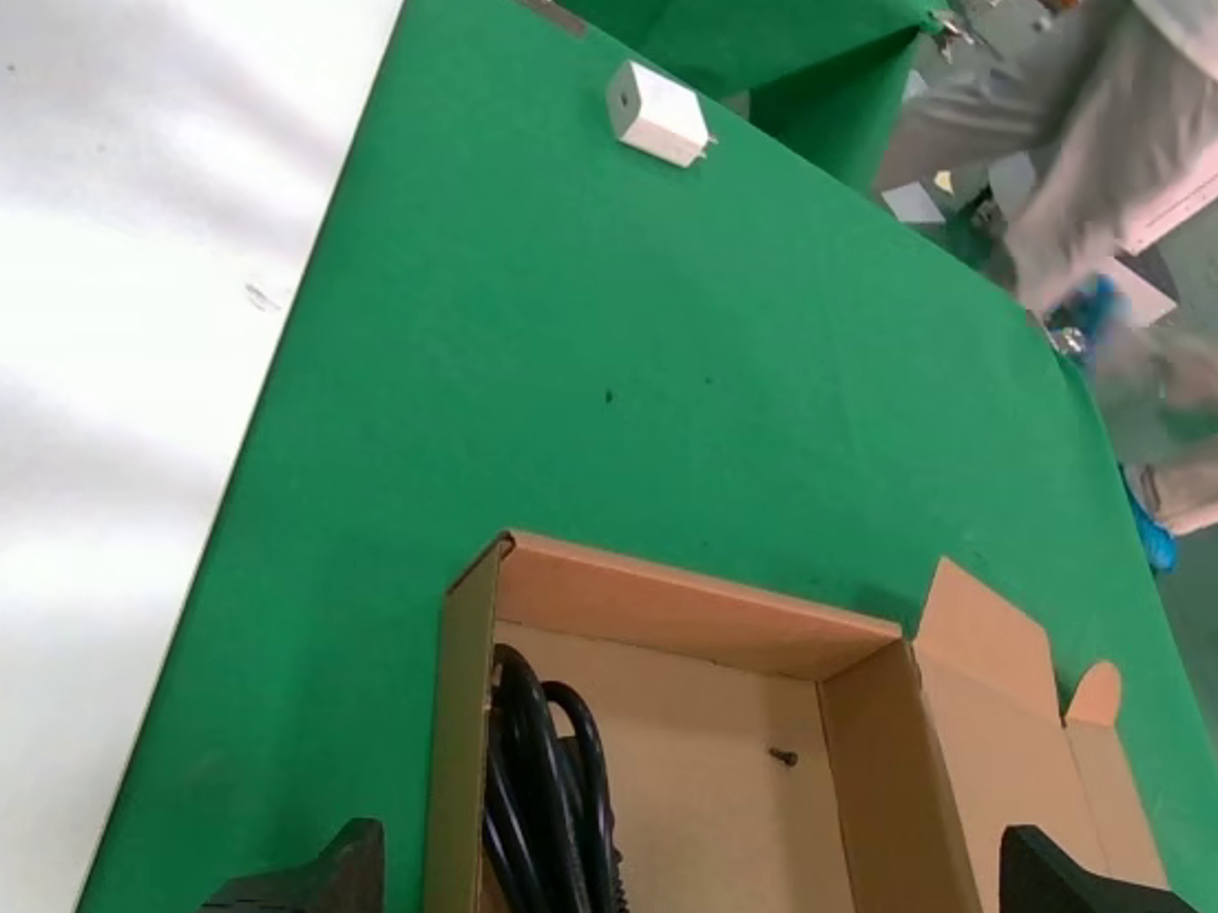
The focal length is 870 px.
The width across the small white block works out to 2.7 inches.
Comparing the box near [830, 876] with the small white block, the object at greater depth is the small white block.
